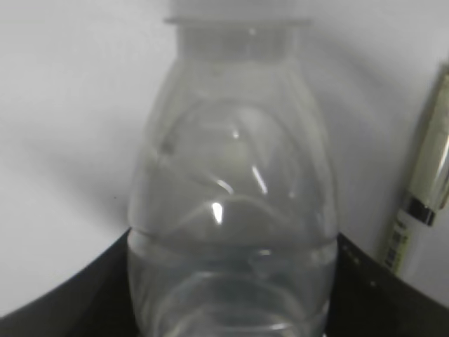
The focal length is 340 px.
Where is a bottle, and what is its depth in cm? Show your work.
Pixel: (200, 165)
Opposite edges: (137, 168), (330, 168)
Apparent size = 330 - 137 = 193 px
Real size ≈ 7.2 cm
Depth = focal length * real size / apparent size = 340 * 7.2 / 193 = 12.7 cm
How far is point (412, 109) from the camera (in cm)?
11.7
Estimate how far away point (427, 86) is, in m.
0.114
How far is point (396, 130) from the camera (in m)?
0.120
